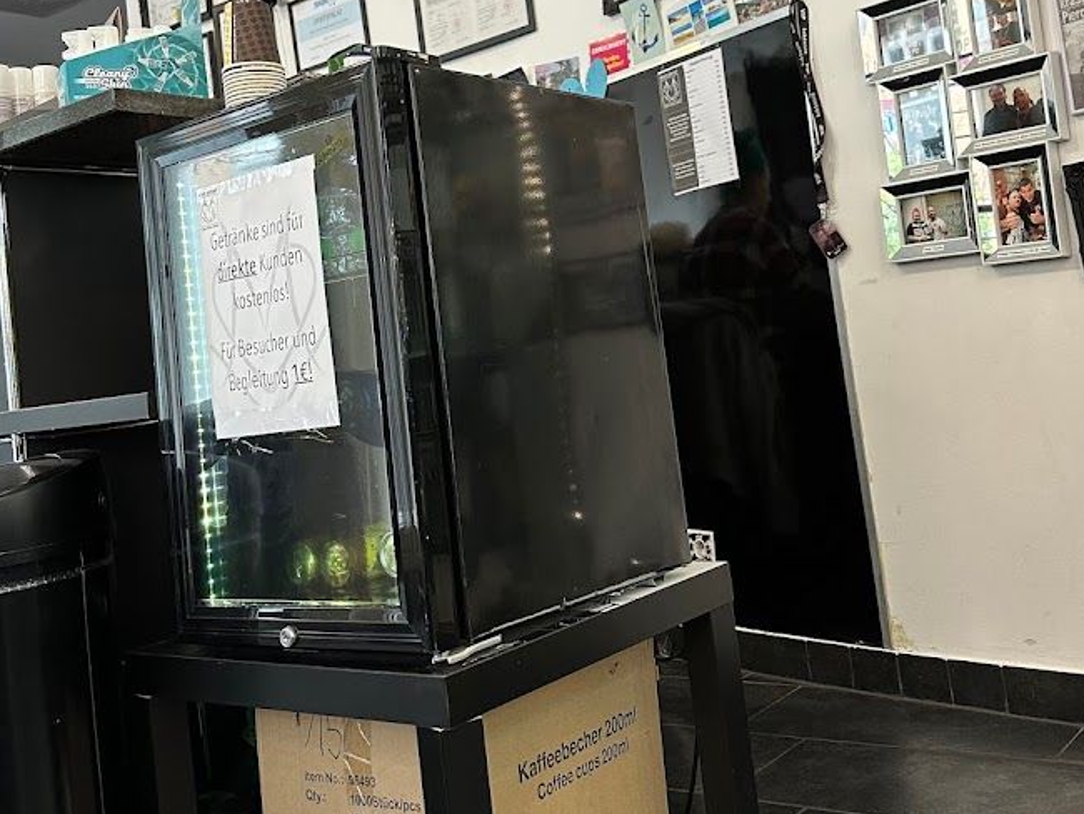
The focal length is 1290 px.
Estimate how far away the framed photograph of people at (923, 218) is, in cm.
261.5
